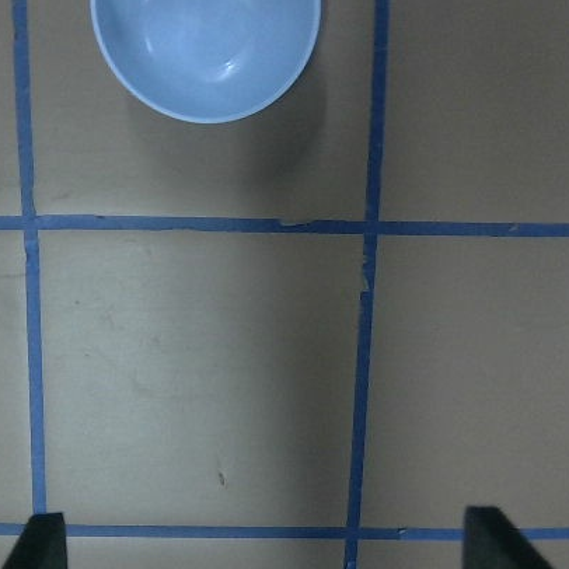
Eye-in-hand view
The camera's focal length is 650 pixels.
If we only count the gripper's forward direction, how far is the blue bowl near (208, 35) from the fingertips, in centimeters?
29.3 cm.
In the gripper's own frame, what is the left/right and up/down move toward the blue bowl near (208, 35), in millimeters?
Left: 16 mm, up: 195 mm.
